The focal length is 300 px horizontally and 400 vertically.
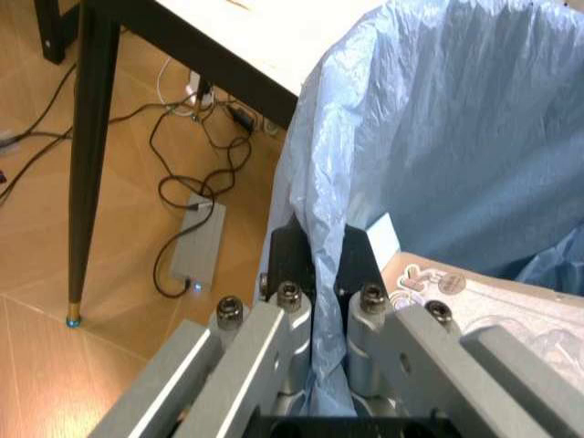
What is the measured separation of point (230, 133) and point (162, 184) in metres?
0.38

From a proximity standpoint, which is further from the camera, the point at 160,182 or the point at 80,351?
the point at 160,182

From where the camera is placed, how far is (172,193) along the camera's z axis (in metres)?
1.08

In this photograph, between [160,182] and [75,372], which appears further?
[160,182]

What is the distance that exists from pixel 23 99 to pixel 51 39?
0.650 ft

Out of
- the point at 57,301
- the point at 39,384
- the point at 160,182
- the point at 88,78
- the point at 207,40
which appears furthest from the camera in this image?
the point at 160,182

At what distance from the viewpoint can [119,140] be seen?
108.8cm

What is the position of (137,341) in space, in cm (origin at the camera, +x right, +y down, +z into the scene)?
(-43.2, 25.3, 83.2)

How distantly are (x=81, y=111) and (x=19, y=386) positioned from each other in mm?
587

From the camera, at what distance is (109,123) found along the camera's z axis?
109.6cm

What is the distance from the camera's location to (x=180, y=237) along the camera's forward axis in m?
0.98

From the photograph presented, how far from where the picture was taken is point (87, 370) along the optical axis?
758 mm

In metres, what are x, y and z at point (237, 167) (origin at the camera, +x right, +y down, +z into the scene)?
(-0.224, -0.176, 1.264)

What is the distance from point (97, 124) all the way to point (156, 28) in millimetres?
238

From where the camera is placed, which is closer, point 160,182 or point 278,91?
point 278,91

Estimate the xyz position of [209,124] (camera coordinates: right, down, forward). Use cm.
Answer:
(-35.7, -32.4, 130.6)

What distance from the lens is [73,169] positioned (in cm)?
49.4

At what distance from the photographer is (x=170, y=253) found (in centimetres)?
97.9

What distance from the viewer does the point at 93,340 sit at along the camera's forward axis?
31.12 inches

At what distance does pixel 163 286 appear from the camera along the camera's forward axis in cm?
92.4

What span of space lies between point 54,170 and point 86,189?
585 mm

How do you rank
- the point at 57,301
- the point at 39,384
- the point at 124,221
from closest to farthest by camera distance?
1. the point at 39,384
2. the point at 57,301
3. the point at 124,221

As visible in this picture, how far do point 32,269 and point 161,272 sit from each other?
1.080 feet
